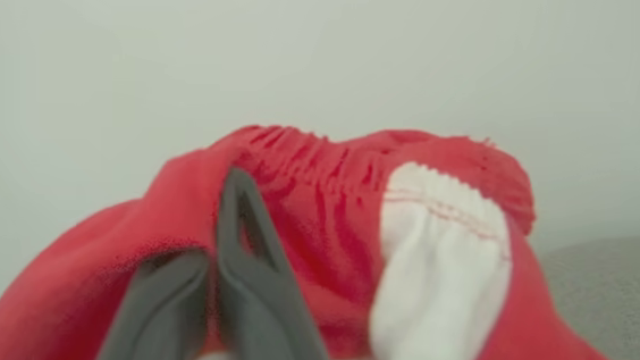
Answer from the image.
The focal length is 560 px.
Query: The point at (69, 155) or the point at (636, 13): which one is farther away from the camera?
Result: the point at (69, 155)
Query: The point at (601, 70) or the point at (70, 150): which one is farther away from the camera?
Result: the point at (70, 150)
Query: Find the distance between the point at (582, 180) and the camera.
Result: 57.5 cm
